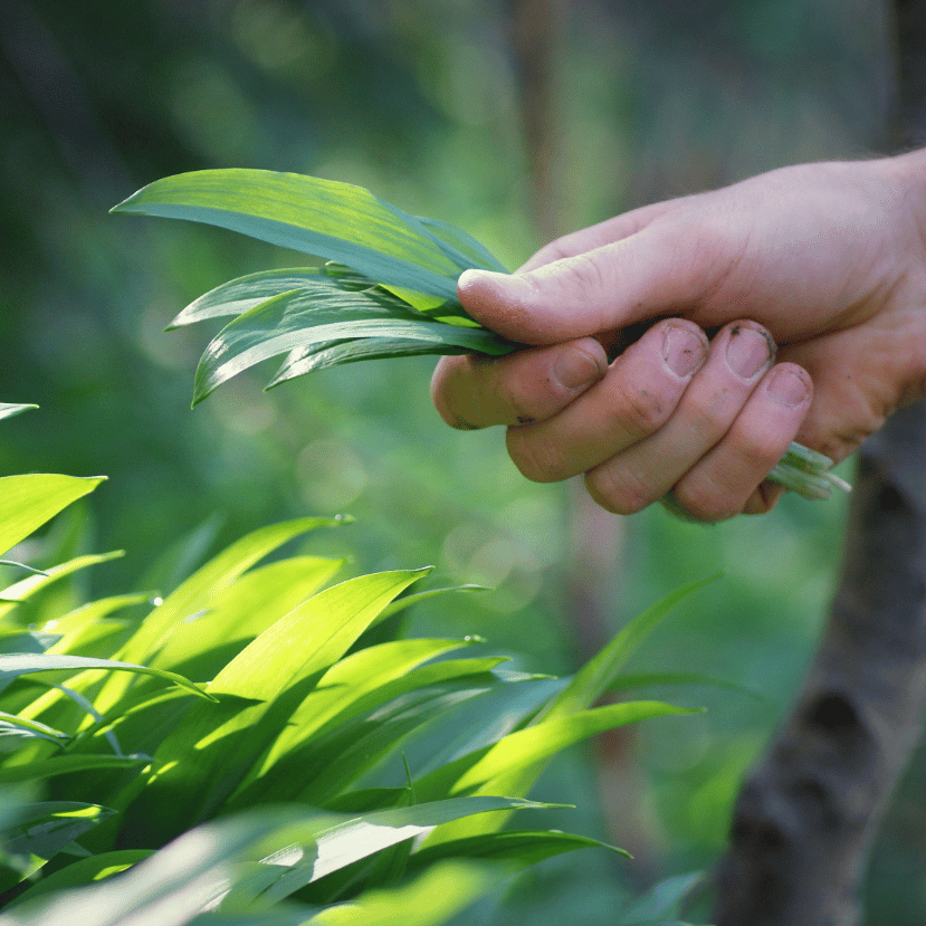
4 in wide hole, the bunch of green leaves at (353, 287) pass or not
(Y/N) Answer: Y
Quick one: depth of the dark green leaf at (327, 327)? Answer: The dark green leaf at (327, 327) sits about 11.6 in away.
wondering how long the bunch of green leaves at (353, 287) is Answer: I make the bunch of green leaves at (353, 287) about 8.1 in.
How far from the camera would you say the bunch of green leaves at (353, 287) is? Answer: Depth: 12.8 in.
